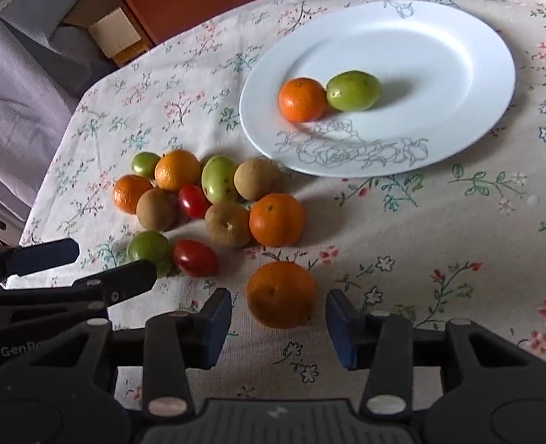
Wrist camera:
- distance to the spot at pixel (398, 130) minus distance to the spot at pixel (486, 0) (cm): -3.4
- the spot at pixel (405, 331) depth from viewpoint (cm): 8.6
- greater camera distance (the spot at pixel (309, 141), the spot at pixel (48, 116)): spot at pixel (48, 116)
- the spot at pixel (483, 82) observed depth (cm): 20.0
